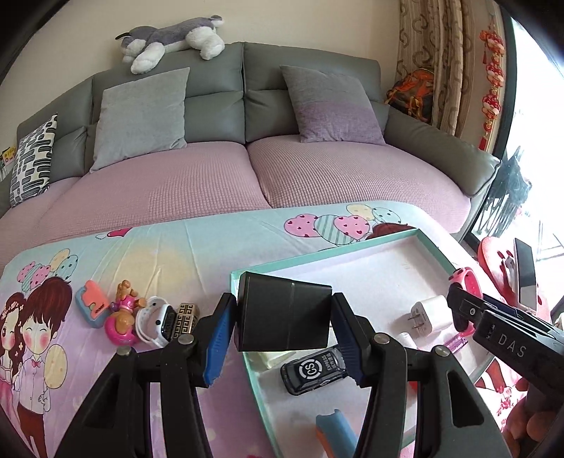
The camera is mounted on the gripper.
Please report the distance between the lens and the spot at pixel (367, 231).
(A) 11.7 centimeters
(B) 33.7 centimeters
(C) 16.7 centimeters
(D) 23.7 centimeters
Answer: (B)
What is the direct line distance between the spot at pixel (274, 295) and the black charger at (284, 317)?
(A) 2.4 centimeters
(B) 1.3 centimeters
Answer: (B)
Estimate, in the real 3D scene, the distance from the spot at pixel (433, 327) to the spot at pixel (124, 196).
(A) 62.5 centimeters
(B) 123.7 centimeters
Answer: (A)
